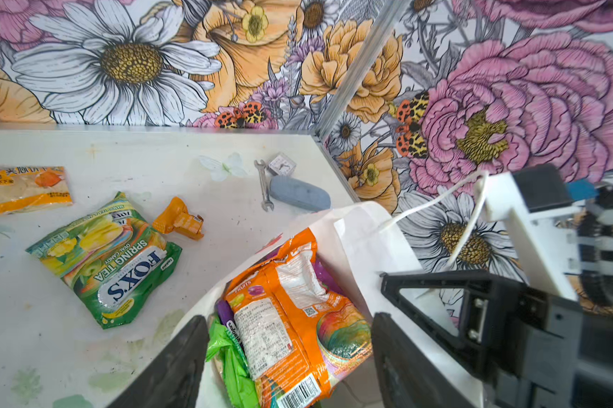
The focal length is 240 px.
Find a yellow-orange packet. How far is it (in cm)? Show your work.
Location: (22, 189)
Opposite edges: (19, 166), (25, 210)
Size in the image = √((25 - 19)² + (210 - 166)²) = 44 px
Actual size ≈ 6.4 cm
Depth = focal length × actual size / size in the image = 240 × 6.4 / 44 = 34.9 cm
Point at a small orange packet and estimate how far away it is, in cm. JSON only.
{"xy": [179, 220], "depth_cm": 43.1}
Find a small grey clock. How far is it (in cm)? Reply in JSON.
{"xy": [281, 165], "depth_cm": 61.9}
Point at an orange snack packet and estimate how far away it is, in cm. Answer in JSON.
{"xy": [291, 319], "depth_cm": 20.8}
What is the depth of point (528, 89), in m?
0.44
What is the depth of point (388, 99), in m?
0.67
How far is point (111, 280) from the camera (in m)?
0.33
